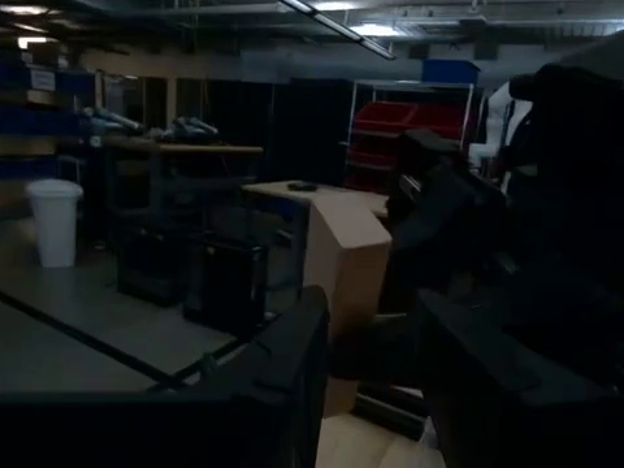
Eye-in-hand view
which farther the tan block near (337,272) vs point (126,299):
point (126,299)
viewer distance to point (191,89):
16.3ft
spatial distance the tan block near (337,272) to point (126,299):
10.3ft
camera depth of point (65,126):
14.3ft
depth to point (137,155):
11.5ft
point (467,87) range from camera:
12.7ft
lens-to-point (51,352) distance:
7.3ft
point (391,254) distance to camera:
0.5ft
